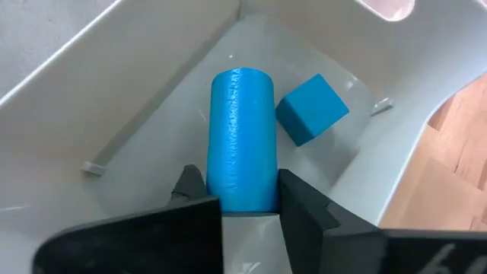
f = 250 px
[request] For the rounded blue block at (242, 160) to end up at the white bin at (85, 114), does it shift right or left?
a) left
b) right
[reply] a
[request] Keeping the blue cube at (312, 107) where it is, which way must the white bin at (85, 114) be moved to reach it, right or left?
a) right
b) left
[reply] a
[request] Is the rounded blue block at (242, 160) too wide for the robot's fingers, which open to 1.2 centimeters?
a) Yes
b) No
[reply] a
